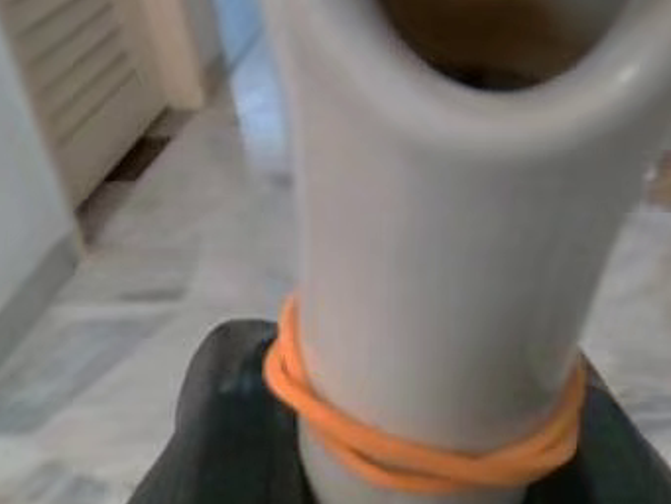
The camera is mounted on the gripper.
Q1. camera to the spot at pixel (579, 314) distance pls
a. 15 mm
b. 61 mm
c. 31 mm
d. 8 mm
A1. b.

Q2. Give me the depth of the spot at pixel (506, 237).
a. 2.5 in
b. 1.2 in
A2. a.

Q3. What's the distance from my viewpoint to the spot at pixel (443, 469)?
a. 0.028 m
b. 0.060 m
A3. b.

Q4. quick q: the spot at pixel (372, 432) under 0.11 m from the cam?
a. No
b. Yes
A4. b.

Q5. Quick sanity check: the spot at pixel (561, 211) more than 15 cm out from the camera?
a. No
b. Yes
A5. a.

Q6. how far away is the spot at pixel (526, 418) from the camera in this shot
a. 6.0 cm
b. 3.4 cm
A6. a.

